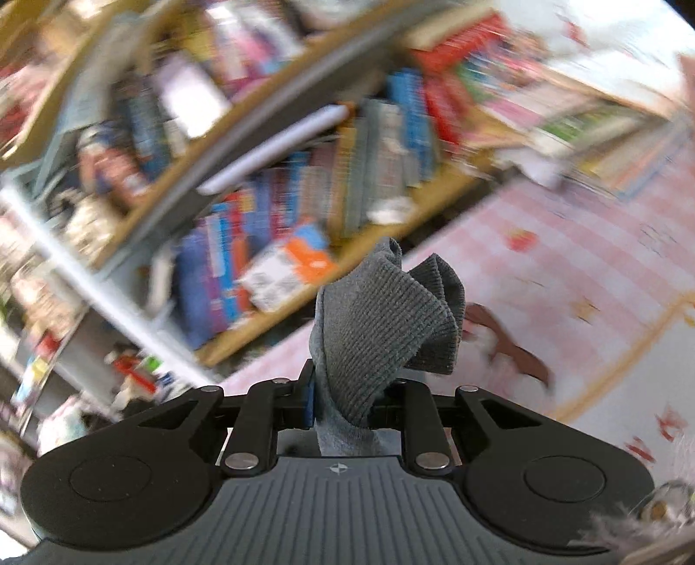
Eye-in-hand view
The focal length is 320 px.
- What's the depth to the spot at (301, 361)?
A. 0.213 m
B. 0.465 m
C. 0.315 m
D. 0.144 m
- B
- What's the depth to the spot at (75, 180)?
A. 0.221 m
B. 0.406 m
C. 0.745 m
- B
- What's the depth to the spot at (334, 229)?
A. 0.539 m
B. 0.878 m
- A
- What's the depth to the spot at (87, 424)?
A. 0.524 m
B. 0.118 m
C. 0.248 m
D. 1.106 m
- A
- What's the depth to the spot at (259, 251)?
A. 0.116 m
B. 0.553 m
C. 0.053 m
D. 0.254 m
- B
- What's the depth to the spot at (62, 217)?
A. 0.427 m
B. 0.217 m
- A
